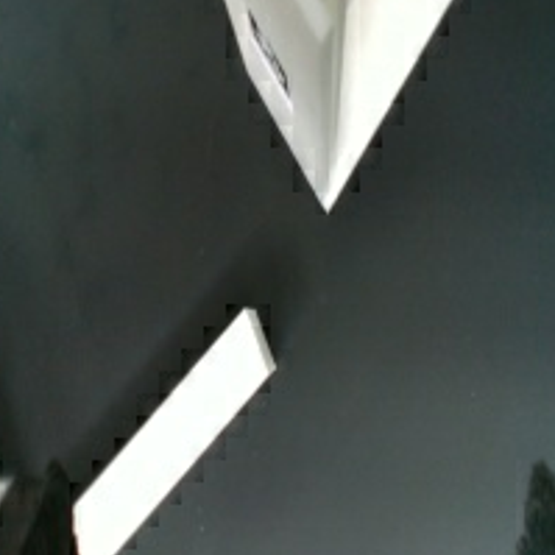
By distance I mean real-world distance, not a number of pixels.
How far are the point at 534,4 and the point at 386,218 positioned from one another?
0.311ft

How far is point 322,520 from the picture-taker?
0.22 m

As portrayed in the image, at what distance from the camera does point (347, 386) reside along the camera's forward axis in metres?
0.23

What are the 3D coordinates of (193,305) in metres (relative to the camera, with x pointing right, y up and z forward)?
(-0.045, -0.008, 0.235)

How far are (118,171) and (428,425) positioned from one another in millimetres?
180

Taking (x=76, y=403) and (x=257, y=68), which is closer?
(x=257, y=68)

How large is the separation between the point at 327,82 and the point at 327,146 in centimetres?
4.2

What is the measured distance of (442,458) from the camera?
219 mm

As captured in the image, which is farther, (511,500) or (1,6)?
(1,6)

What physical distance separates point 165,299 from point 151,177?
1.52 inches

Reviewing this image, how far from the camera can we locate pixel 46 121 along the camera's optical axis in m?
0.25

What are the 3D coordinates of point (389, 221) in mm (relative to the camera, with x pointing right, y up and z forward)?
(57, 16, 226)

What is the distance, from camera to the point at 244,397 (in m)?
0.20

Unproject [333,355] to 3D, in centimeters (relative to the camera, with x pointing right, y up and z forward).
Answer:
(2.9, -2.3, 22.6)

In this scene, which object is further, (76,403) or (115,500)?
(76,403)

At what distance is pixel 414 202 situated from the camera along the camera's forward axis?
225 millimetres

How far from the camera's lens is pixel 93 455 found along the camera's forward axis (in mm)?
238

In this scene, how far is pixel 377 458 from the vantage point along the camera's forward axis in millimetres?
222

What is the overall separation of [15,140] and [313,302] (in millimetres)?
176

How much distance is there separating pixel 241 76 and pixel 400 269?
101mm

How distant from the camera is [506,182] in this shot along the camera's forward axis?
0.724 ft
